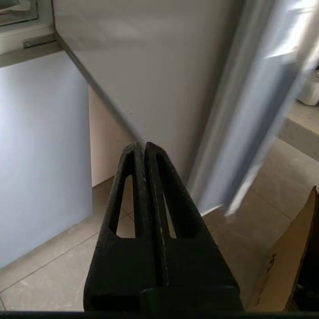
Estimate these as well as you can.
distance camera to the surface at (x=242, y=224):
132.9 centimeters.
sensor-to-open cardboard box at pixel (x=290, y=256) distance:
93.7 centimeters.
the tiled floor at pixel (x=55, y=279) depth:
105.1 centimeters.
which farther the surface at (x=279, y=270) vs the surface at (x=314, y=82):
The surface at (x=279, y=270).
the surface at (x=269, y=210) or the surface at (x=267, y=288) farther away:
The surface at (x=269, y=210).
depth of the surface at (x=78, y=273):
107.6 centimeters.
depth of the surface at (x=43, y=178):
89.5 centimeters.
